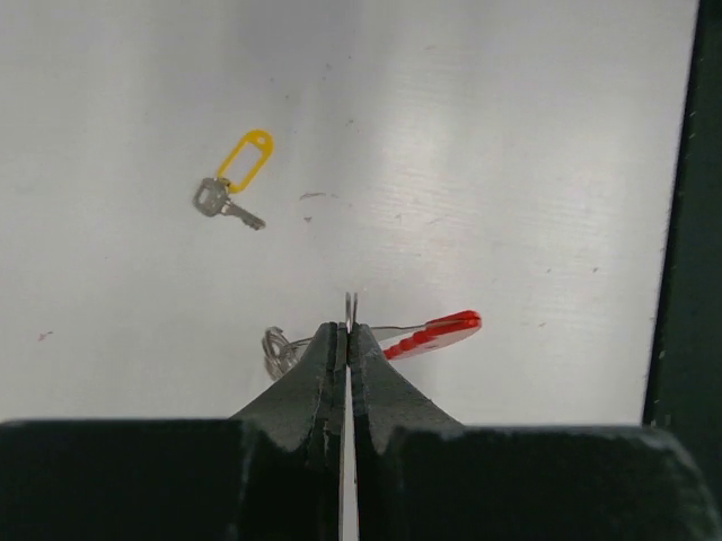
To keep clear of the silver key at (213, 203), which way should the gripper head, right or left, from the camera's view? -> right
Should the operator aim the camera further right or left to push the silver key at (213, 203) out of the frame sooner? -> right
